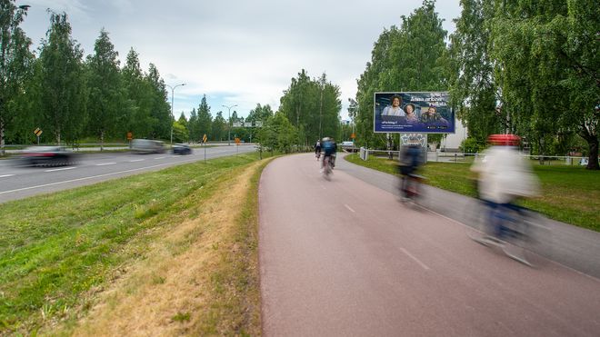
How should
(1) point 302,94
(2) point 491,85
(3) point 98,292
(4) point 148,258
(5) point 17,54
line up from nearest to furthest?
(3) point 98,292
(4) point 148,258
(2) point 491,85
(5) point 17,54
(1) point 302,94

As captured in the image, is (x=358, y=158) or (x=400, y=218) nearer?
(x=400, y=218)

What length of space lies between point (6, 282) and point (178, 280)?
11.8 feet

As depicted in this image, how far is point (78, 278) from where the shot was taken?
6125 mm

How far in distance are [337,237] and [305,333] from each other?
357 centimetres

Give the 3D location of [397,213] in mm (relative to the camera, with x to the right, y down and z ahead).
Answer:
(2487, 1157, 9305)

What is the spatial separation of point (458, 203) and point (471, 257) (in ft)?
18.3

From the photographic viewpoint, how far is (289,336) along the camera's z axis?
138 inches

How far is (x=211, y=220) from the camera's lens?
28.8 feet

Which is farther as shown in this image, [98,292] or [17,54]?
[17,54]

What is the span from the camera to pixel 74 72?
40.3 metres

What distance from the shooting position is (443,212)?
9.62m

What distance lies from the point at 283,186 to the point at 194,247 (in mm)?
8074

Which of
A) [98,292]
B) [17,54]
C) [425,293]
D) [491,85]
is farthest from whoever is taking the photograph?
[17,54]

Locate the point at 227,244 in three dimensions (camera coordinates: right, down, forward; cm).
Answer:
(-129, 136, 652)

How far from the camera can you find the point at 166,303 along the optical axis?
427 centimetres

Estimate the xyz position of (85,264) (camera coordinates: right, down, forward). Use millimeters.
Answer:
(-3938, 1773, 6727)

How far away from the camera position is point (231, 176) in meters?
19.1

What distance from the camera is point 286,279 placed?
16.2 feet

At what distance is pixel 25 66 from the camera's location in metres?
36.2

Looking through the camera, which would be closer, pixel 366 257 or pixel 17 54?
pixel 366 257

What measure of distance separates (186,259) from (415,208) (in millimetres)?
6463

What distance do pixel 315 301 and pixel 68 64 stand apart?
46.3 metres
